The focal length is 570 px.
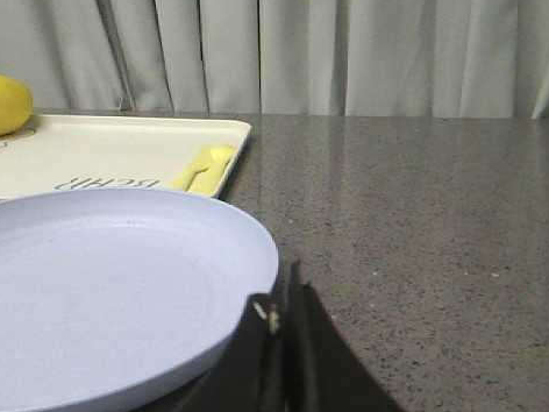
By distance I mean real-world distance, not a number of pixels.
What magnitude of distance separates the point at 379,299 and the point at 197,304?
103 millimetres

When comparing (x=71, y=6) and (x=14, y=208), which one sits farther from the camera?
(x=71, y=6)

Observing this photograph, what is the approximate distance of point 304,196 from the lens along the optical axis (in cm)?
47.8

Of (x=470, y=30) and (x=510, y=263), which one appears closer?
(x=510, y=263)

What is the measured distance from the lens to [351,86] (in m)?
0.721

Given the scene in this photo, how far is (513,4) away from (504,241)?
1.243ft

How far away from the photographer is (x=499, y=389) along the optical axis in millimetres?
262

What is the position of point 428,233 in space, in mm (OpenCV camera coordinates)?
(110, 19, 411)

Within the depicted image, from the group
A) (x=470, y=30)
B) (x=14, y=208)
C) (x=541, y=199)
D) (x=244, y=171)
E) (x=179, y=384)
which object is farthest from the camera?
(x=470, y=30)

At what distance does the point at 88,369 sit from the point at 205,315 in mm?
63

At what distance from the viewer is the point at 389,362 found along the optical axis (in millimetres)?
279

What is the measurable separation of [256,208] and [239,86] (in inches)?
13.48

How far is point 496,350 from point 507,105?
497mm

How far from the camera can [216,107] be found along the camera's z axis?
0.768 metres

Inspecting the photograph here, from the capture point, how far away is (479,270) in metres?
0.362

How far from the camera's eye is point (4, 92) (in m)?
0.635

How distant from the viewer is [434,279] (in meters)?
0.351

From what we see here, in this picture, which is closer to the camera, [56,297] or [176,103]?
[56,297]

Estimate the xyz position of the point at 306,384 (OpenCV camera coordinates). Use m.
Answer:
(0.004, 0.024, 0.080)

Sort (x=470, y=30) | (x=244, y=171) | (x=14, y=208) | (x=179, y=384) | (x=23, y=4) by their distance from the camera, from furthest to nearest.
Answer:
(x=23, y=4) → (x=470, y=30) → (x=244, y=171) → (x=14, y=208) → (x=179, y=384)

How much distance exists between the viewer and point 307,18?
27.59 inches

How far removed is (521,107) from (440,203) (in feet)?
1.115

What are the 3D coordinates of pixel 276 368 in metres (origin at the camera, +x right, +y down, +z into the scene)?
(0.000, 0.024, 0.088)
